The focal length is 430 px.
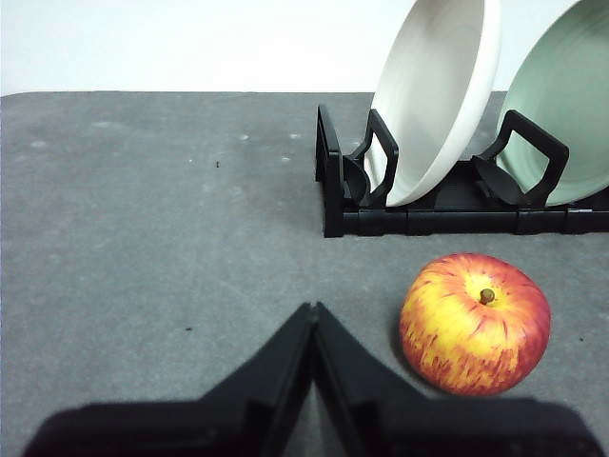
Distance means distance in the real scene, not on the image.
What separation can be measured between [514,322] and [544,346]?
22 mm

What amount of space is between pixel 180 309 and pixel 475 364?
18.5 centimetres

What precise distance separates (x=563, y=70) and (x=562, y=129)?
0.061 metres

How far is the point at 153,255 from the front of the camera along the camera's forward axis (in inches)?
13.29

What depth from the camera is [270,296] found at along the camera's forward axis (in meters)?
0.302

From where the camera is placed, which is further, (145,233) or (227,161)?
(227,161)

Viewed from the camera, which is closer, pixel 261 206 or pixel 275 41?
pixel 261 206

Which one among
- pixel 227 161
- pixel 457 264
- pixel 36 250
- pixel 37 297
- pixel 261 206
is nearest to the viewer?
pixel 457 264

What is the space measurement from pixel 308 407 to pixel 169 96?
0.577 metres

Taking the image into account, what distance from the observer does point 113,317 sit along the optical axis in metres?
0.282

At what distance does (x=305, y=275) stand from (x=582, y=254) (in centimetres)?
23.1

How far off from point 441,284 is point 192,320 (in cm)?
15.9

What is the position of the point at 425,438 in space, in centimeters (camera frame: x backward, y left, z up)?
(-5.1, -1.3, -2.5)

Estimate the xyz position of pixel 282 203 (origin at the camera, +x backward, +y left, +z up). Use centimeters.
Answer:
(-41.2, 2.8, 2.5)

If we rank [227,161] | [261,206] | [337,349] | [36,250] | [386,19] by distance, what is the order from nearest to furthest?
[337,349] → [36,250] → [261,206] → [227,161] → [386,19]

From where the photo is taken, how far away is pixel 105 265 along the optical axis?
325 millimetres

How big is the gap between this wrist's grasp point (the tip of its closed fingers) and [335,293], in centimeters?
18.6

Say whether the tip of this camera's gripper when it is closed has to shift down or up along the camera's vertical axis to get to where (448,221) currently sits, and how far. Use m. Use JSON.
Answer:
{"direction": "up", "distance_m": 0.036}

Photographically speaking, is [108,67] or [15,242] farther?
[108,67]

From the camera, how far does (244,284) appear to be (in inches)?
12.33

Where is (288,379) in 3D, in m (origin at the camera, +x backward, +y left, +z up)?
(-0.085, 0.005, -0.030)

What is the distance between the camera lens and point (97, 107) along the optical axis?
621 millimetres

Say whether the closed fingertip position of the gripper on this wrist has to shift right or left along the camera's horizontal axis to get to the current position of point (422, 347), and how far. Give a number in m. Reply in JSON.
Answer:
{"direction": "right", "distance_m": 0.056}

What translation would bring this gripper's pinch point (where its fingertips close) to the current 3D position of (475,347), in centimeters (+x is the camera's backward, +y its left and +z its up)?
(-8.2, -7.6, -2.6)

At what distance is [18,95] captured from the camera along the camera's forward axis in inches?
25.86

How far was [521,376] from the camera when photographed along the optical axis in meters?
0.212

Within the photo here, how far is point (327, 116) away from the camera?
1.294ft
